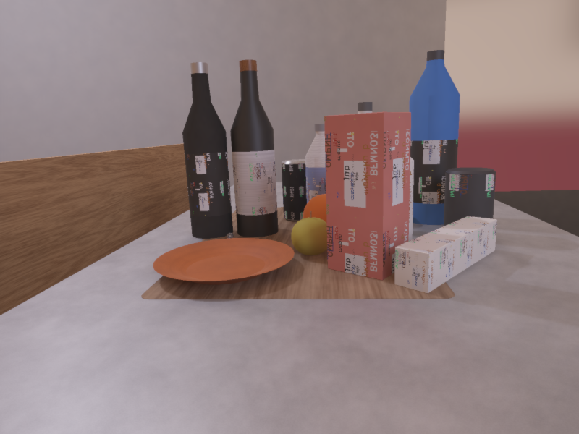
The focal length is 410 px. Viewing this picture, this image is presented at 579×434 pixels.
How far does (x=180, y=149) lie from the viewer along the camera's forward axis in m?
1.360

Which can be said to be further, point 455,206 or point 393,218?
point 455,206

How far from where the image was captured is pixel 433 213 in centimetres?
75.0

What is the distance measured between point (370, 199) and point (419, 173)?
12.20 inches

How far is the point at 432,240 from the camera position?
1.594 feet

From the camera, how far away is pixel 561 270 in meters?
0.500

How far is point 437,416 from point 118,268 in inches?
18.51

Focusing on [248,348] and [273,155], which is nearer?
[248,348]

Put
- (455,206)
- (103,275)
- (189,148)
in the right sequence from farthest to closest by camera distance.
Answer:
1. (189,148)
2. (455,206)
3. (103,275)

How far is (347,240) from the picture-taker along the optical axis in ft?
1.681

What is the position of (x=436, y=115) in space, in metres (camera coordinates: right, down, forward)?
(0.259, -0.179, 0.713)

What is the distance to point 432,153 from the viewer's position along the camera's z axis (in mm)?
729

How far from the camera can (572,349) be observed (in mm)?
330

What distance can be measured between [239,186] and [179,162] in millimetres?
707

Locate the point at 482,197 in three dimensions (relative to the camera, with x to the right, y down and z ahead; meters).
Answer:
(0.296, -0.031, 0.623)

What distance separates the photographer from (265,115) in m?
0.702

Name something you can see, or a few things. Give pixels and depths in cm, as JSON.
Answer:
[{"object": "box", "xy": [444, 253], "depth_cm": 46.5}, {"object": "plate", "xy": [224, 260], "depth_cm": 58.1}, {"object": "bottle", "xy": [206, 162], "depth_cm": 69.6}]

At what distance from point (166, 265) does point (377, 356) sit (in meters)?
0.317
